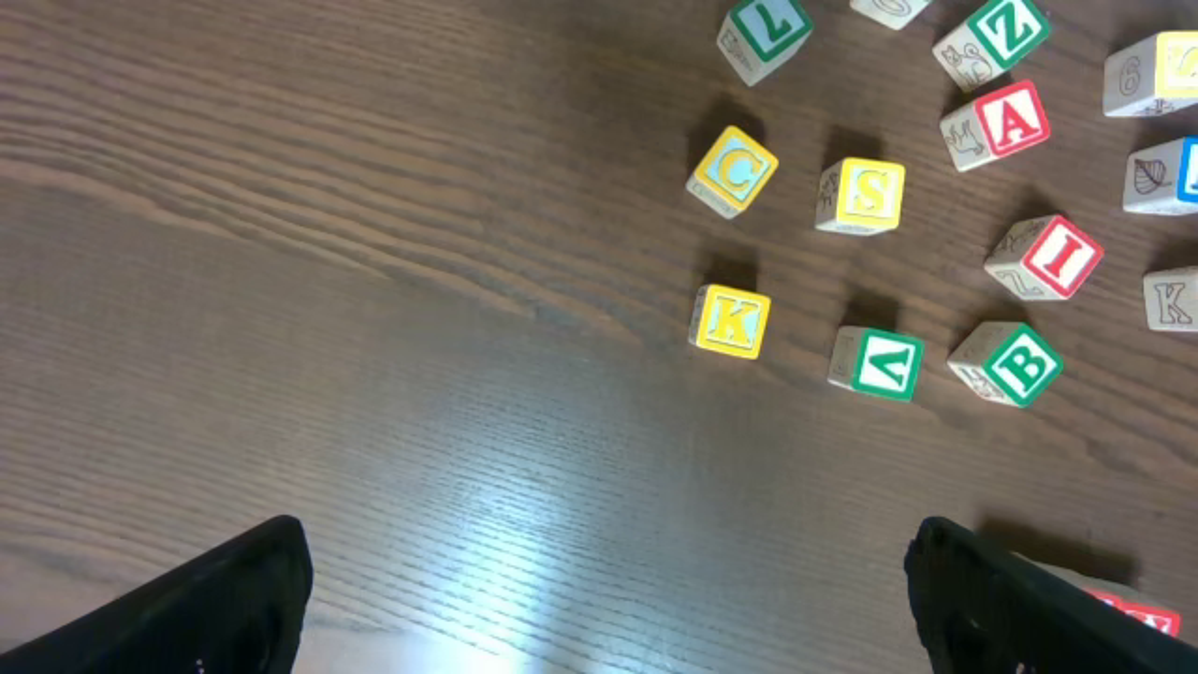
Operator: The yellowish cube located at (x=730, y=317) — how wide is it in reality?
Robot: 1.3 inches
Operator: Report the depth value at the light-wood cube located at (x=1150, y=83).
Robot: 11.1 inches
